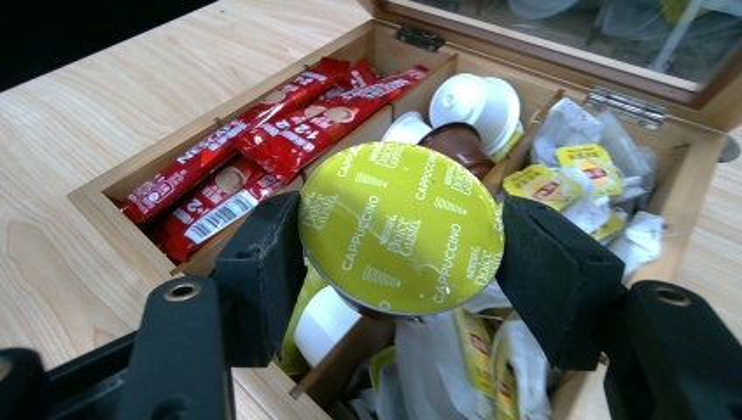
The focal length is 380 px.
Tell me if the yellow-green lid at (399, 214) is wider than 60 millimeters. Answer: no
